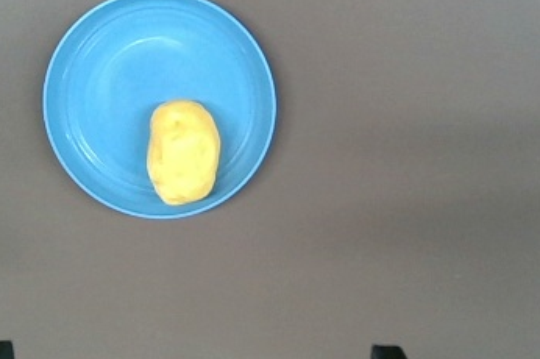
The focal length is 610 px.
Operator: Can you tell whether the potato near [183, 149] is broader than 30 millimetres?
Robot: yes
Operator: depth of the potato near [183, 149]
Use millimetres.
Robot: Estimated at 498 millimetres.
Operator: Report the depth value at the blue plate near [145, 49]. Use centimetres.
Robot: Looks like 52.4 centimetres.
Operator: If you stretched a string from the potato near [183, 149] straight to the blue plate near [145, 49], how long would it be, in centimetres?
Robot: approx 9.7 centimetres
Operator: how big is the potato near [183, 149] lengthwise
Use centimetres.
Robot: close to 8.7 centimetres
